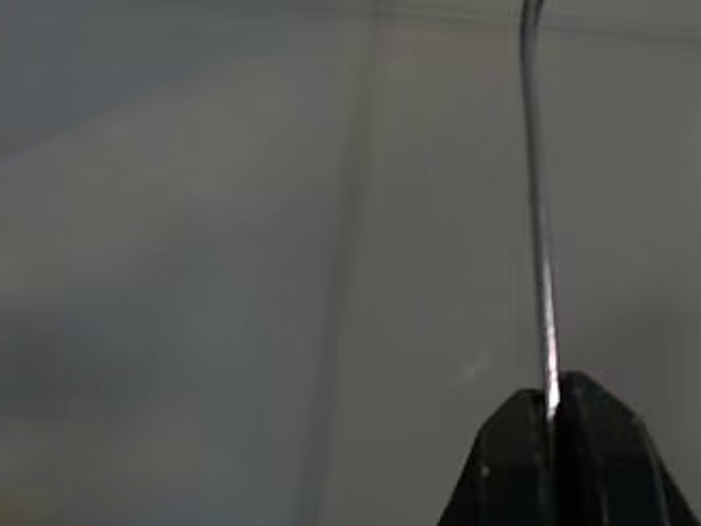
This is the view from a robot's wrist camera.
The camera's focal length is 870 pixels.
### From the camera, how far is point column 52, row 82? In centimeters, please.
88.7 cm

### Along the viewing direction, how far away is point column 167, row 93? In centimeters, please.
86.5 cm

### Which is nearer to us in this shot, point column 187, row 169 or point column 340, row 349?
point column 340, row 349

